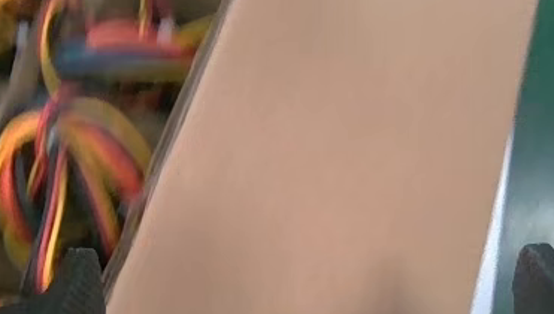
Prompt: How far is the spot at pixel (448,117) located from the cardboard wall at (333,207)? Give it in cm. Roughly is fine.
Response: 6 centimeters

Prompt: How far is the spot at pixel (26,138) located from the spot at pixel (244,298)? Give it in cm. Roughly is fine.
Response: 10 centimeters

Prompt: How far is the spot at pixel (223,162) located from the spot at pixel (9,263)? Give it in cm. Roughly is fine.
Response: 11 centimeters

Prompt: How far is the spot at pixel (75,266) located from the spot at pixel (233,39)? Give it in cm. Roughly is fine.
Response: 14 centimeters

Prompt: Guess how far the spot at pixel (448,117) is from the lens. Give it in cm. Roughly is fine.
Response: It's roughly 26 centimeters from the lens.

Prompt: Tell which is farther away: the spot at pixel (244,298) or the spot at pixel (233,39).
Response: The spot at pixel (233,39) is further away.

